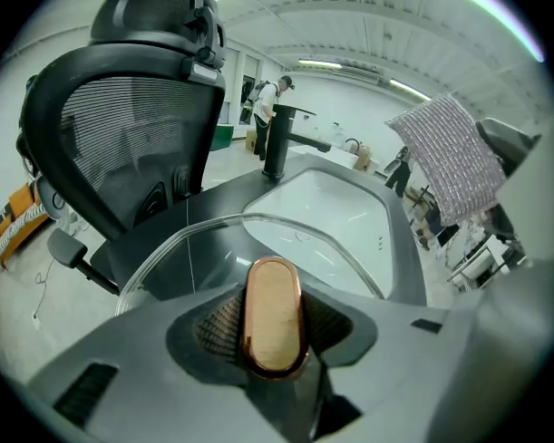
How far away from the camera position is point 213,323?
0.07 m

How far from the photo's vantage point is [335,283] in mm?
168

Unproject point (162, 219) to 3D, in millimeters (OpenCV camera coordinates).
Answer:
(-189, -1, 187)

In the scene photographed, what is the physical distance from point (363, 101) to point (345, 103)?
538 mm

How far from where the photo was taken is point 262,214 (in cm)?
25.1

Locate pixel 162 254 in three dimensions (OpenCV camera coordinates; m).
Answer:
(-0.153, 0.046, 0.150)

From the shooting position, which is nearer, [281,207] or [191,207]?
[191,207]

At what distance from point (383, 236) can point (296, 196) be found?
0.777 ft

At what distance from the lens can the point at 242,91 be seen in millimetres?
2956

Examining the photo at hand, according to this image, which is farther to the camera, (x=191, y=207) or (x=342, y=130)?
(x=342, y=130)

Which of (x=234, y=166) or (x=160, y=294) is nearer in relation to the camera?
(x=160, y=294)

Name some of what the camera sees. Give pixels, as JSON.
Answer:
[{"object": "cloth", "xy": [450, 158]}]

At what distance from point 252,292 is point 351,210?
349 mm

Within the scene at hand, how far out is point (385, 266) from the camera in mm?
213

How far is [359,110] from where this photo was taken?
115.78 inches

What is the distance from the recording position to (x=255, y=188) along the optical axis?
1.021 feet

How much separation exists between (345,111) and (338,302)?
4916 millimetres

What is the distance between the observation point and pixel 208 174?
1884 millimetres
